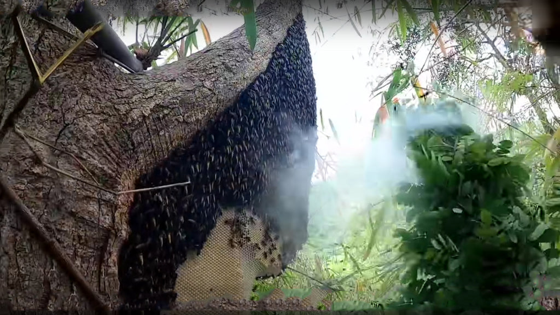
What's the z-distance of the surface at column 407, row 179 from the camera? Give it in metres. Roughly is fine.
1.02 m
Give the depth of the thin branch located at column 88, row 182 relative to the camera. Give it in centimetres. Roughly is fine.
93 cm
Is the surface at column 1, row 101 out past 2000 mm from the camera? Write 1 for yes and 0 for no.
0
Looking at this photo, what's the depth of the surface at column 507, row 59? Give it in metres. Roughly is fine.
1.07 m
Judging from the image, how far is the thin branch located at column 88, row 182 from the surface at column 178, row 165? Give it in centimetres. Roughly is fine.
15 cm
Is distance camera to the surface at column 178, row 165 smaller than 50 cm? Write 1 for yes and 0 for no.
0
